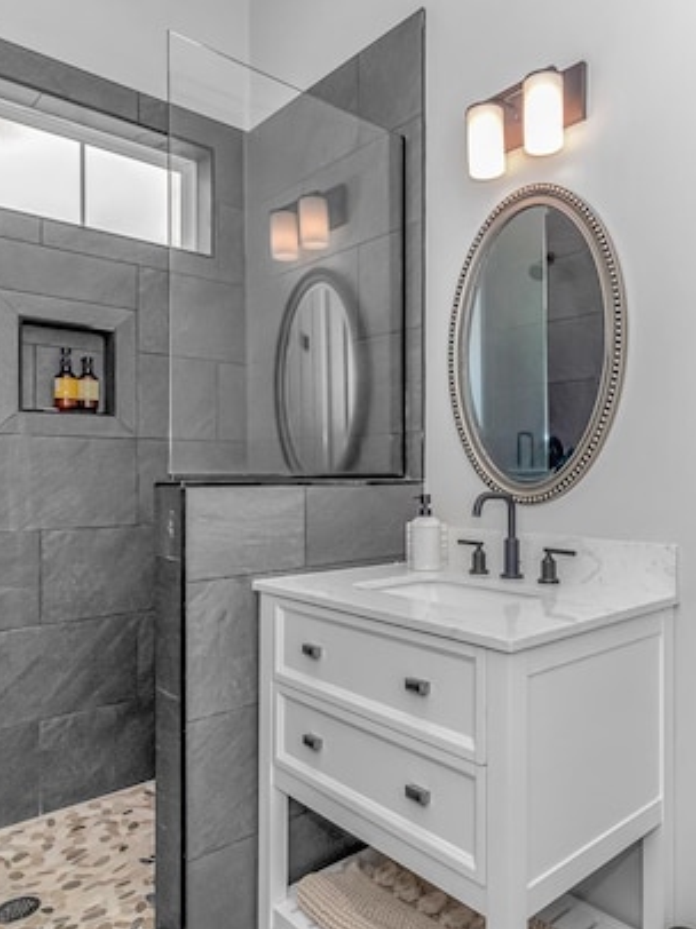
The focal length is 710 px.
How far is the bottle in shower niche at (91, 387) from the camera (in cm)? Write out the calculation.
Edges: (89, 355), (91, 413)
Actual size ≈ 20.3 cm
Size in the image = √((91 - 89)² + (413 - 355)²) = 58 px
Depth = focal length × actual size / size in the image = 710 × 20.3 / 58 = 248.5 cm
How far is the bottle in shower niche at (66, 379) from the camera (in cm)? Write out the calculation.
Edges: (65, 347), (65, 411)
Actual size ≈ 22.1 cm
Size in the image = 411 - 347 = 64 px
Depth = focal length × actual size / size in the image = 710 × 22.1 / 64 = 245.2 cm
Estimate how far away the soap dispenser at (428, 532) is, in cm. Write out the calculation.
Edges: (426, 492), (426, 572)
Actual size ≈ 22.2 cm
Size in the image = 572 - 492 = 80 px
Depth = focal length × actual size / size in the image = 710 × 22.2 / 80 = 197.0 cm
